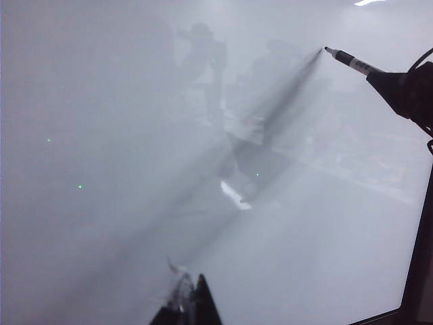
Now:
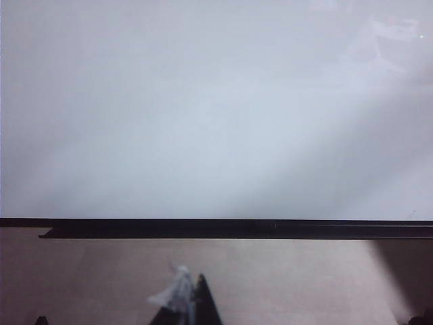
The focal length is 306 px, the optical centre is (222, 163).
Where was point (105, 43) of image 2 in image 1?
out of view
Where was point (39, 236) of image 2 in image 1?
out of view
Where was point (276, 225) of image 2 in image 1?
out of view
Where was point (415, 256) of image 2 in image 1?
out of view
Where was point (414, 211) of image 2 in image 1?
out of view
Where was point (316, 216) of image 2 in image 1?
out of view
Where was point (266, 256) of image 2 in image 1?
out of view
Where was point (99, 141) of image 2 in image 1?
out of view
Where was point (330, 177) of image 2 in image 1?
out of view
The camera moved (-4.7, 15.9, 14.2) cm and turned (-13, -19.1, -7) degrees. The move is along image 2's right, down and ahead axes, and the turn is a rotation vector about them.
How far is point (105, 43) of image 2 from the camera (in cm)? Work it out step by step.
In image 1: out of view, so can't triangulate
Depth ~ 35.1 cm
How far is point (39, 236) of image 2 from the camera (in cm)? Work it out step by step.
In image 1: out of view, so can't triangulate
Depth ~ 44.9 cm
